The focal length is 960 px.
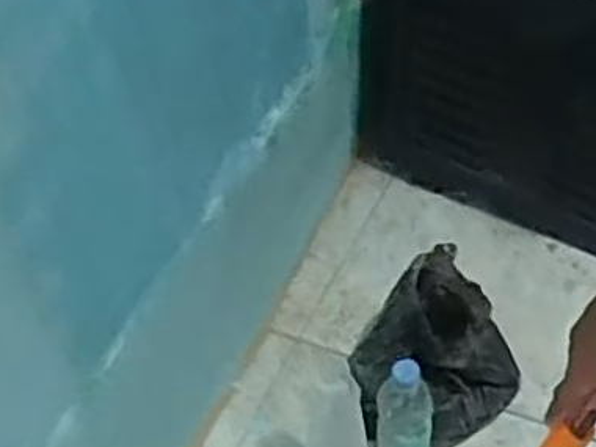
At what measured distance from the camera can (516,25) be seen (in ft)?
4.079

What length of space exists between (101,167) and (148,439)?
0.474 m

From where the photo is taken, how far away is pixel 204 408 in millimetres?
1332

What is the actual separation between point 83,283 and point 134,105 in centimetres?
19.0

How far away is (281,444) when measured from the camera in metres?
1.309

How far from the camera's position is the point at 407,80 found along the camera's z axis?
1350 mm

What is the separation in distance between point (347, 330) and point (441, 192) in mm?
275

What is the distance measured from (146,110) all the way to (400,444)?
1.629 feet

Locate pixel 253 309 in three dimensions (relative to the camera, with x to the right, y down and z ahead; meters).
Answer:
(-0.060, 0.126, 1.432)

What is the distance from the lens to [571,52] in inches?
47.60

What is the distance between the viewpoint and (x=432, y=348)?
4.147 feet

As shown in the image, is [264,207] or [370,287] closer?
[264,207]

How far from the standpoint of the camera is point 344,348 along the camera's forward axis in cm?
138.6

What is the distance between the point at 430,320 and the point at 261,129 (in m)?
0.328

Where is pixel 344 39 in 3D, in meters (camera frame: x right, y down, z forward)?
(0.066, -0.247, 1.324)

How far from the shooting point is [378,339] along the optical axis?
50.18 inches

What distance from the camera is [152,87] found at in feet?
3.604

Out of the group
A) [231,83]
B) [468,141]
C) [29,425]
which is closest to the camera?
[29,425]

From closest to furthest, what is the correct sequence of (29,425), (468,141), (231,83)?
(29,425)
(231,83)
(468,141)

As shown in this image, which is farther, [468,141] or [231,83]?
[468,141]

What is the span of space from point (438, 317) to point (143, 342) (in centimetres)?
36.8

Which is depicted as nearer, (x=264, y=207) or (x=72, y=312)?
(x=72, y=312)

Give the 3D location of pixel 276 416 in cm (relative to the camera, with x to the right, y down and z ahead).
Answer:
(-2.6, 26.3, 133.0)
